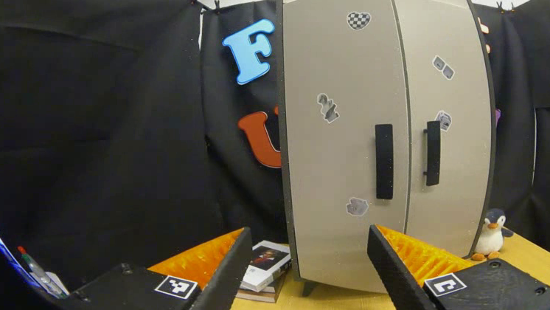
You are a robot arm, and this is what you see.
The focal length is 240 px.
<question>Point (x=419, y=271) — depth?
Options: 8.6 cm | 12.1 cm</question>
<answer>8.6 cm</answer>
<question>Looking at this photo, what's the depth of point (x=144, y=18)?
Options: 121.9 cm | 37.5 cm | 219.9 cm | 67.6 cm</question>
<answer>67.6 cm</answer>
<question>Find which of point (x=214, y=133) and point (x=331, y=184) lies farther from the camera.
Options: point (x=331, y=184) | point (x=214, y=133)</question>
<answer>point (x=214, y=133)</answer>
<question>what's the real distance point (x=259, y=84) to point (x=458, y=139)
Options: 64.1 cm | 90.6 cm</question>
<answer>90.6 cm</answer>
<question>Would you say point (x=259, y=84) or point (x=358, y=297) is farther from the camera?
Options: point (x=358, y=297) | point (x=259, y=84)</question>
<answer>point (x=259, y=84)</answer>
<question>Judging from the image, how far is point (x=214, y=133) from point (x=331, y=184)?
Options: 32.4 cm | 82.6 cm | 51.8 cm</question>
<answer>82.6 cm</answer>
